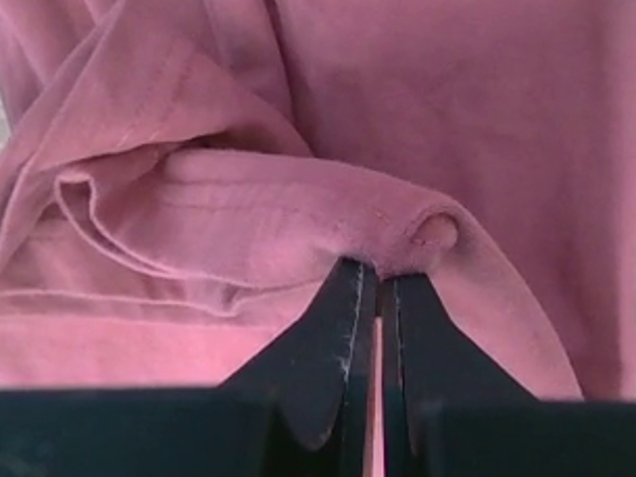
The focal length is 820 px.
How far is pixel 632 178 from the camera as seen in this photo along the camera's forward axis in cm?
20.3

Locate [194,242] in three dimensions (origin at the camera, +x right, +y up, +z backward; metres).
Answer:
(-0.026, -0.001, -0.180)

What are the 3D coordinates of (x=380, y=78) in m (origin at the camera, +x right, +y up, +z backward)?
(0.017, 0.045, -0.223)

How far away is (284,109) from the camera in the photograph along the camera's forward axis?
237 millimetres

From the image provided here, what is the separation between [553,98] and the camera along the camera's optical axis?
0.204m

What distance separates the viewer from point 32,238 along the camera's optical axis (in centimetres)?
21.0

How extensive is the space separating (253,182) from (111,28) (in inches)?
2.29

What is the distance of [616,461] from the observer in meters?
0.033

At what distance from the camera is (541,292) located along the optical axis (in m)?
0.226

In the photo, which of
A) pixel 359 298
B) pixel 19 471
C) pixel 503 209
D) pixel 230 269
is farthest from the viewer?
pixel 503 209

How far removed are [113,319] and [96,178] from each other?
4.7 cm

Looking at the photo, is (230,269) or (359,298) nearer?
(359,298)

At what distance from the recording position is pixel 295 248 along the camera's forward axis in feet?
0.503

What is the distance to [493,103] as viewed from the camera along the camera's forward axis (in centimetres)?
21.2

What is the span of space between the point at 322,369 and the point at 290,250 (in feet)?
0.212

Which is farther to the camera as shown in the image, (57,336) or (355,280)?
(57,336)

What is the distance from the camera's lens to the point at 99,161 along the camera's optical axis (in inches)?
7.71

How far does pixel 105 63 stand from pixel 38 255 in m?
0.052

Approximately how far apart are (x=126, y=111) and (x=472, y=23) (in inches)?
3.50

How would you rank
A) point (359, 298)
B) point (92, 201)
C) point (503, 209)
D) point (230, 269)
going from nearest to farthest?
point (359, 298) < point (230, 269) < point (92, 201) < point (503, 209)

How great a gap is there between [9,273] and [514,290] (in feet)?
0.414

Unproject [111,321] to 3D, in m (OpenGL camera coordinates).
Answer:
(-0.054, -0.022, -0.225)

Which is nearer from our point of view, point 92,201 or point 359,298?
point 359,298
